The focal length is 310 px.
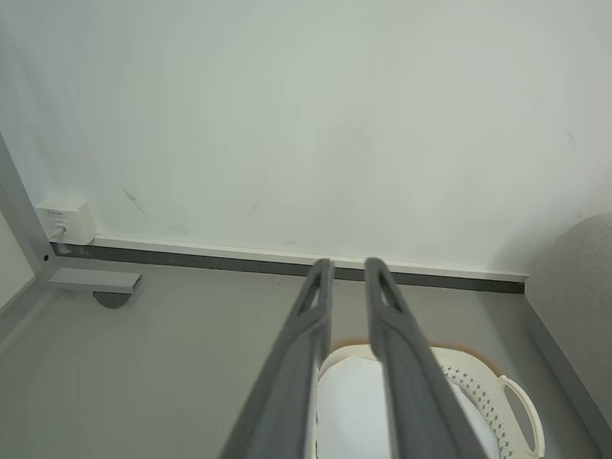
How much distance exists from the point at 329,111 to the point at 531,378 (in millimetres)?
698

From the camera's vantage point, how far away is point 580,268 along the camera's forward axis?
511 mm

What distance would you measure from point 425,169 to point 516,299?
0.482 m

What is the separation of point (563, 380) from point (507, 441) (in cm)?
25.2

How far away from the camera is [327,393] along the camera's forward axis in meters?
0.442

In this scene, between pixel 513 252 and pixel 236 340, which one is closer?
pixel 236 340

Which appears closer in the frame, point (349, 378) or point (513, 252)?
point (349, 378)

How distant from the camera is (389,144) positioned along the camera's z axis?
622mm

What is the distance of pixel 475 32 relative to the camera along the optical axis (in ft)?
1.662

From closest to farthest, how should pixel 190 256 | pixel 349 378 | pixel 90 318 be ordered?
pixel 349 378 → pixel 90 318 → pixel 190 256

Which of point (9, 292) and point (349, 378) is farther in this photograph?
point (9, 292)

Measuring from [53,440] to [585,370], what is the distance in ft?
2.882

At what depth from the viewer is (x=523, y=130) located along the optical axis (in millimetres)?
582

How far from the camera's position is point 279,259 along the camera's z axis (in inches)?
30.82

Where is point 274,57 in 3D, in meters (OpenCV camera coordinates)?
(-0.054, -0.301, 0.557)

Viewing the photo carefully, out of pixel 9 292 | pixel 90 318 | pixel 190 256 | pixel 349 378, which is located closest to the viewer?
pixel 349 378

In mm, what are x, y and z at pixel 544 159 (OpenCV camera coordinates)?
(508, -152, 608)

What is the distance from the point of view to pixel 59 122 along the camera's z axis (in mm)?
648

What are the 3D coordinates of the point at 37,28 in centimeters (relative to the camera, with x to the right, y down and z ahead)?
(-45.8, -34.4, 56.2)

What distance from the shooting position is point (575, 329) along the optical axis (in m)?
0.498

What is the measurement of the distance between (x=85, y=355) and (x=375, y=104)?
0.722 meters

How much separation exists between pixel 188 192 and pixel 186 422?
450 mm

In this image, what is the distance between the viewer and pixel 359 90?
57.3 centimetres
